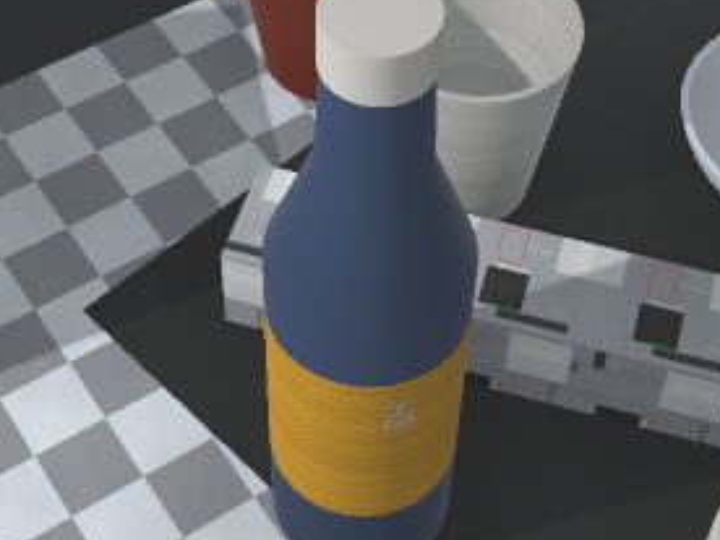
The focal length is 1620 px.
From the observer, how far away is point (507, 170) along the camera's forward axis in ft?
1.95

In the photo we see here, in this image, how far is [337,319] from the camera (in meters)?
0.43

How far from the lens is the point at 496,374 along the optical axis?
57.6 centimetres

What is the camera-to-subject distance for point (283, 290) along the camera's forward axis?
0.43m

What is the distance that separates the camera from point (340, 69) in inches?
14.63

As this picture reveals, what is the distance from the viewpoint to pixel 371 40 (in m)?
0.37

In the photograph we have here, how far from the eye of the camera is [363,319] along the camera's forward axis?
427 mm

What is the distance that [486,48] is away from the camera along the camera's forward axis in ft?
2.05
